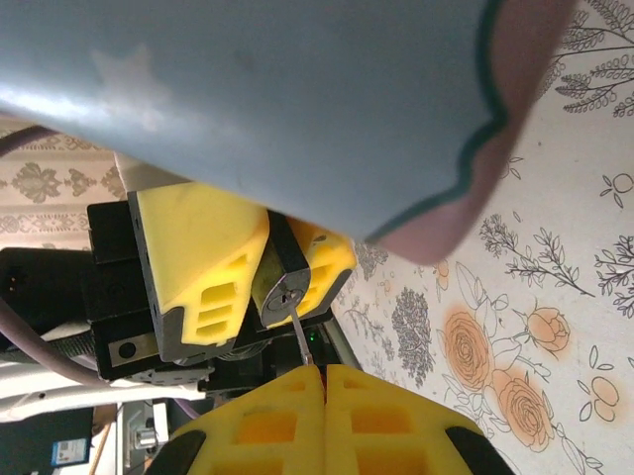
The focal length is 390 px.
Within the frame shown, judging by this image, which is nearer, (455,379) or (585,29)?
(585,29)

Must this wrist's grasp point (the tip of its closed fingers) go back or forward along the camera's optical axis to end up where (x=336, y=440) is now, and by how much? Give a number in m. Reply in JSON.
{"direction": "back", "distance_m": 0.033}

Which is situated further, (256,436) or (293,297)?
(293,297)

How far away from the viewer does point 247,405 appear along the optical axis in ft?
0.23

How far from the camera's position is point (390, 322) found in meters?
0.28

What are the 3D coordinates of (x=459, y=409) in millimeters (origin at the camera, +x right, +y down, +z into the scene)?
(73, 90, 200)

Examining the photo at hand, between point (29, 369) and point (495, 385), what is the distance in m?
0.31

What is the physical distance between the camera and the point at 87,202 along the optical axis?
669 millimetres

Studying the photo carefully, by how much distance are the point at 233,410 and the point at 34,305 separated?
0.576 feet

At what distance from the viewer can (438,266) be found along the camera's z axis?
0.21 metres

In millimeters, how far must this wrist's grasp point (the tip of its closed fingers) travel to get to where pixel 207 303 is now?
37

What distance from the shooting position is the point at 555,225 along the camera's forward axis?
0.14 m

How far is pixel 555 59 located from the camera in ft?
0.43

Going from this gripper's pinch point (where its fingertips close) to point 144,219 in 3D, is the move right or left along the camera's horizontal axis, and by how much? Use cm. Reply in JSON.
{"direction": "left", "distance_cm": 4.7}

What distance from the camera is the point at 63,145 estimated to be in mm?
633

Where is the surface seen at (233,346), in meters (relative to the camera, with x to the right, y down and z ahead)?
(-0.033, 0.042, 0.149)

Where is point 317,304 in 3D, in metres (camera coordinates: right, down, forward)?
(-0.001, 0.023, 0.133)

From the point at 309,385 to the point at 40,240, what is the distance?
0.77 metres

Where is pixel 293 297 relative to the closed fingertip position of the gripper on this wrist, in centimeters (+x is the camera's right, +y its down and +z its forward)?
(-0.8, -1.9, 1.5)

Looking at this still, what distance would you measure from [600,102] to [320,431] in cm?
12.4

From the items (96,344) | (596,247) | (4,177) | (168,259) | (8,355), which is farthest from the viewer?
(4,177)

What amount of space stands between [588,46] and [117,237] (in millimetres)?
174

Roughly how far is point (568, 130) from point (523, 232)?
0.133ft

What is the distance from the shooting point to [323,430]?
63 mm

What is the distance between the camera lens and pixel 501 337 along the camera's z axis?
0.17 metres

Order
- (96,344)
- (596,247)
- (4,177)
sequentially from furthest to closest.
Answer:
(4,177) → (96,344) → (596,247)

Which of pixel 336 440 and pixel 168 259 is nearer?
pixel 336 440
